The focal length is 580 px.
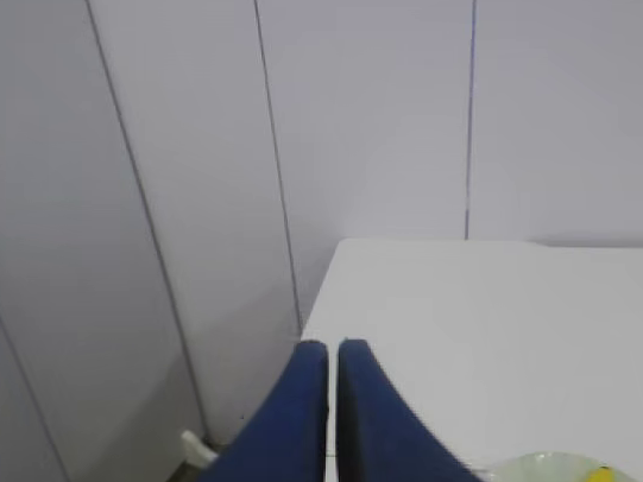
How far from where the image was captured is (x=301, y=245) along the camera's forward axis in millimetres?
1351

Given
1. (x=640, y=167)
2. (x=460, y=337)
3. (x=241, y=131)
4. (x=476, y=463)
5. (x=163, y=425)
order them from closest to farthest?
(x=476, y=463)
(x=460, y=337)
(x=640, y=167)
(x=241, y=131)
(x=163, y=425)

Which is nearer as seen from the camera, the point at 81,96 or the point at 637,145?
the point at 637,145

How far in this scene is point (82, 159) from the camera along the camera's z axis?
1.201m

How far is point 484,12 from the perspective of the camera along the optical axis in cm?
99.9

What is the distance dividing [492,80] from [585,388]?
0.549 metres

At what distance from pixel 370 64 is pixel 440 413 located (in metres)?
0.634

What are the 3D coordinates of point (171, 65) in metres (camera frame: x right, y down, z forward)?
(-0.306, -0.359, 1.192)

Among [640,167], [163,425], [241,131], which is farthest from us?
[163,425]

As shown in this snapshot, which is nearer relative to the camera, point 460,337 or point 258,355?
point 460,337

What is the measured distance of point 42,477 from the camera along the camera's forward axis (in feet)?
3.916

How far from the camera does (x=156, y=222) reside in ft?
4.609

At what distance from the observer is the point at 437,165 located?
3.852 feet

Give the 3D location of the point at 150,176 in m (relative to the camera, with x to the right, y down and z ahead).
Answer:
(-0.393, -0.149, 1.343)

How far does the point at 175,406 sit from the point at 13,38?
991 millimetres

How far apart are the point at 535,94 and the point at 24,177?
94.7cm

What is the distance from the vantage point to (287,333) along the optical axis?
4.909ft

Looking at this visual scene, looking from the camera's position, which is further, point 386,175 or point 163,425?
point 163,425

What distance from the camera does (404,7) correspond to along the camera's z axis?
1020mm

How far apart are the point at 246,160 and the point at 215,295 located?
0.393 meters

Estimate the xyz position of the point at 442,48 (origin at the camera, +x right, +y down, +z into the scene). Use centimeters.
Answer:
(21.7, -34.7, 104.7)

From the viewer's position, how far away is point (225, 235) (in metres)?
1.384

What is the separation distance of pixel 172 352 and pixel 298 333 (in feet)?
1.134
